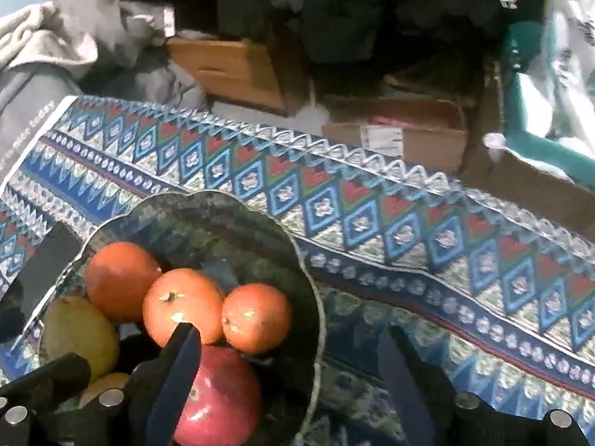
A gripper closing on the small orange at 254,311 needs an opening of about 1.8 in.
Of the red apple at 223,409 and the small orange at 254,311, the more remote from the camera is the small orange.
